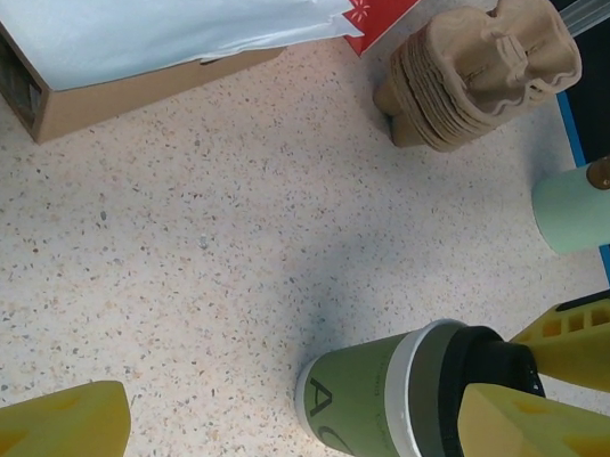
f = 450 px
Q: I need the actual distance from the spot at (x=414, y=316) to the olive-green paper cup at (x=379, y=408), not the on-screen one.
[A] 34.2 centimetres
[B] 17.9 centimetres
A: B
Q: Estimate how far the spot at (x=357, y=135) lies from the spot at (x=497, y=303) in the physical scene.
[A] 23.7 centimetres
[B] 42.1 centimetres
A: A
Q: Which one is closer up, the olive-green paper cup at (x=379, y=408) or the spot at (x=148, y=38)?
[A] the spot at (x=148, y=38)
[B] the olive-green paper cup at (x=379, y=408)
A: B
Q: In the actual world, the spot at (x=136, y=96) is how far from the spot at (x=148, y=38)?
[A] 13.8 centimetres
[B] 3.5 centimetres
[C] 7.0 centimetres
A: B
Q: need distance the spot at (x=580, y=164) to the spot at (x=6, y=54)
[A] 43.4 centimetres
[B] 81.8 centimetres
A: B
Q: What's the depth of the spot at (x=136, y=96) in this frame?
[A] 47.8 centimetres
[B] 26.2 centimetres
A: B
